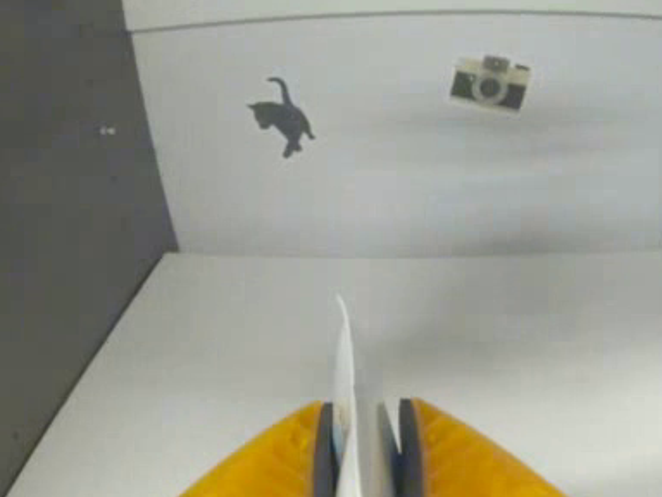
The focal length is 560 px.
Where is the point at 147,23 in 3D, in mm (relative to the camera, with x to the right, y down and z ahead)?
(-107, -143, 285)

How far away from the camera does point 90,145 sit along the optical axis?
0.877 feet

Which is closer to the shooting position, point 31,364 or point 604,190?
point 31,364

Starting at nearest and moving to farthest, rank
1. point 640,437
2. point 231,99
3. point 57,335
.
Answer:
point 640,437
point 57,335
point 231,99

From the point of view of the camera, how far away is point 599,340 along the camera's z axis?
25.3 cm

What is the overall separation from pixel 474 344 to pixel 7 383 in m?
0.21

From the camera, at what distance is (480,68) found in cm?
27.9

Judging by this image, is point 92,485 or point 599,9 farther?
point 599,9

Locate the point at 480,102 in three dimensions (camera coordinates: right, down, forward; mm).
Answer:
(81, -90, 290)

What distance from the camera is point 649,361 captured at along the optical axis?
0.766 feet

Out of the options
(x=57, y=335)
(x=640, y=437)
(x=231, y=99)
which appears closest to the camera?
(x=640, y=437)

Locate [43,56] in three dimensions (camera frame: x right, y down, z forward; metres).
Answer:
(-0.133, -0.095, 0.220)

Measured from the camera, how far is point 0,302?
0.671 feet

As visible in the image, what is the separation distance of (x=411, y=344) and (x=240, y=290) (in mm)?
107

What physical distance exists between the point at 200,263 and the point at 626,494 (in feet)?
0.91

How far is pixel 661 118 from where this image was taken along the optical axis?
0.28 meters

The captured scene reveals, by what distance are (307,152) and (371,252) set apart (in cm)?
8.4

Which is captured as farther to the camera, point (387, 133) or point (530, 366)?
point (387, 133)

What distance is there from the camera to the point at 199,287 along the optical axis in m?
0.33

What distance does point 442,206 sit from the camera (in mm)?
330

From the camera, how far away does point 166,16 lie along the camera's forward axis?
282 mm

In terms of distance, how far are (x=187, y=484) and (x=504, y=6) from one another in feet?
0.97

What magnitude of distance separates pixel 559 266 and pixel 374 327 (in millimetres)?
118
